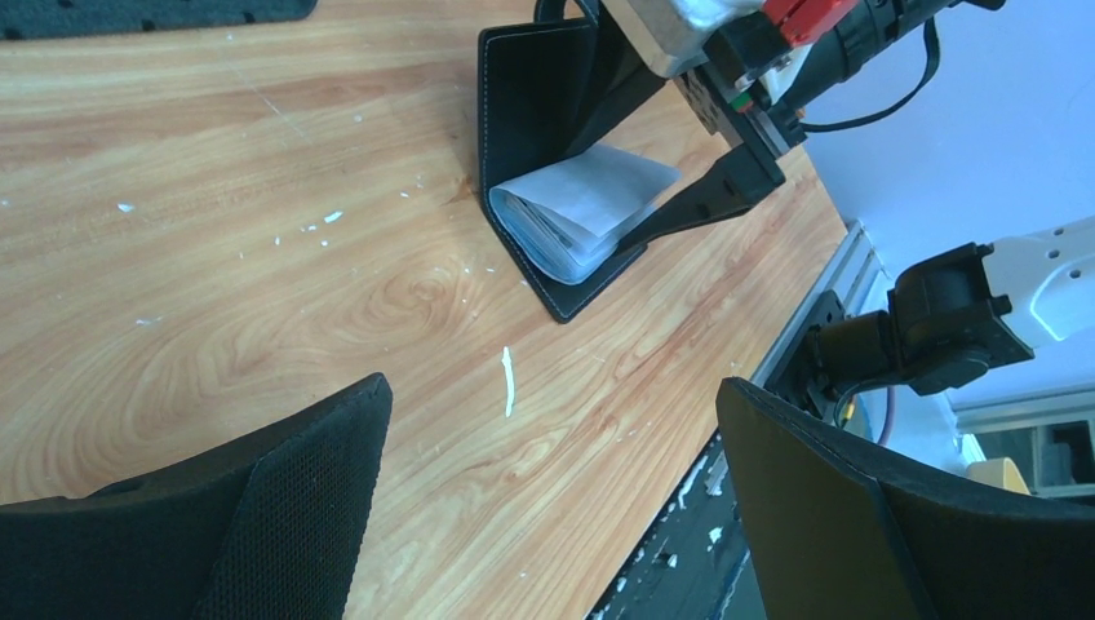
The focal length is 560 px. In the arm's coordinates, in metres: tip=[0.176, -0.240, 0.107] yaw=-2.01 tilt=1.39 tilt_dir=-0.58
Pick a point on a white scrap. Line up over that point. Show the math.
White scrap: at (508, 361)
Spot straight below the gripper: (392, 449)
Error right in the image ~ 0.051 m
Error up in the image ~ 0.052 m
Image right, in the arm's axes = (cos(yaw), sin(yaw)) = (cos(-2.01), sin(-2.01)) = (-0.425, -0.905)
Image up, in the arm's axes = (-sin(yaw), cos(yaw)) = (0.905, -0.425)
Move = error right * image right + error up * image up = 0.051 * (-0.425, -0.905) + 0.052 * (0.905, -0.425) = (0.025, -0.068) m
Target = tip + move = (0.176, -0.240) + (0.025, -0.068) = (0.201, -0.308) m
Length of the move = sqrt(0.025**2 + (-0.068)**2) = 0.072 m
Already lined up (within 0.02 m)? 0.072 >= 0.02, so no
